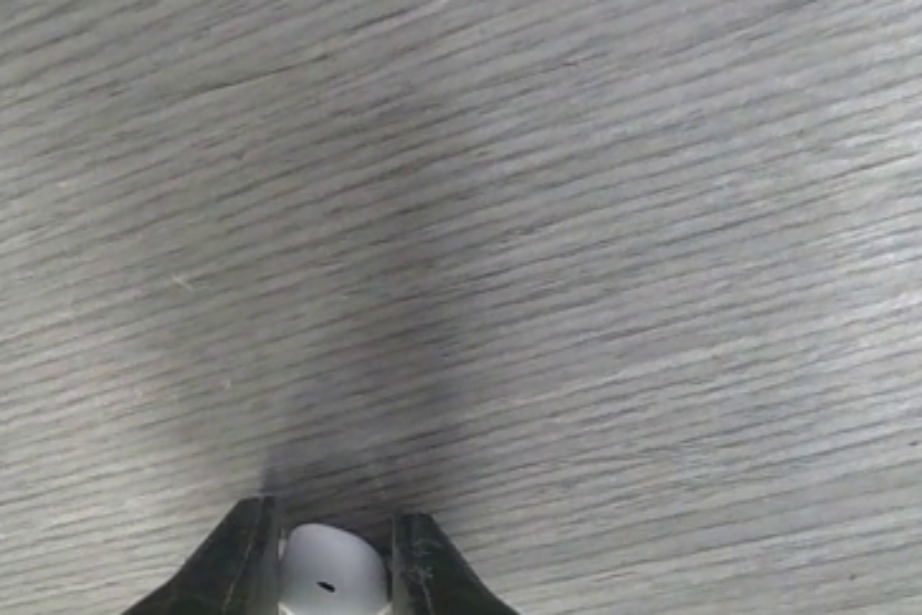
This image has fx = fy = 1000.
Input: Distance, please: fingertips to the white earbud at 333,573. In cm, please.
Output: 0.6 cm.
